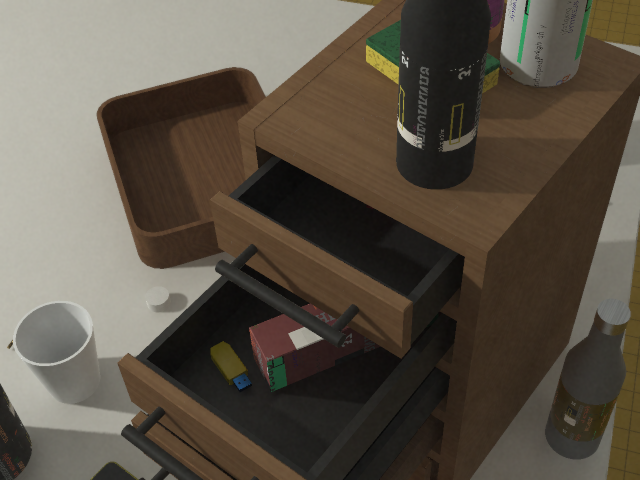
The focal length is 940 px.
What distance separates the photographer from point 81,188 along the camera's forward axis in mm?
1322

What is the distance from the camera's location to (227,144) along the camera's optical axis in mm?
1365

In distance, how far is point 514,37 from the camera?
760 millimetres

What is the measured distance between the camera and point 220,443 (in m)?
0.708

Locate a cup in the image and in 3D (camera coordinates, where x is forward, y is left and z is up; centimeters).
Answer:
(57, 342), at (110.4, 30.8, -12.0)

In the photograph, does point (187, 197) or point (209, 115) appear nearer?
point (187, 197)

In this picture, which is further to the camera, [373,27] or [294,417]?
[373,27]

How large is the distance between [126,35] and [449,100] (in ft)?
3.335

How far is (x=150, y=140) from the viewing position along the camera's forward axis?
1.377 m

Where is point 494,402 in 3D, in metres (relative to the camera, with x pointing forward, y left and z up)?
(0.932, -0.173, -0.161)

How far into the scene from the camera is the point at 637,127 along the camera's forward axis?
4.462 ft

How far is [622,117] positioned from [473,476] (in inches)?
16.72

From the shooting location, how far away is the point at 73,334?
3.608 ft

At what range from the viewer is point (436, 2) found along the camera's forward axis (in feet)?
1.966

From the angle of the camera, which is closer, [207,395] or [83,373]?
[207,395]

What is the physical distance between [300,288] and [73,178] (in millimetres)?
693

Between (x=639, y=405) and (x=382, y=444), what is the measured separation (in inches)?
51.70

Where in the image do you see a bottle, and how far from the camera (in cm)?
[589, 385], 91.9 cm

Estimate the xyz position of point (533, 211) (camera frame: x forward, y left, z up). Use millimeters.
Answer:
(722, -164, 22)
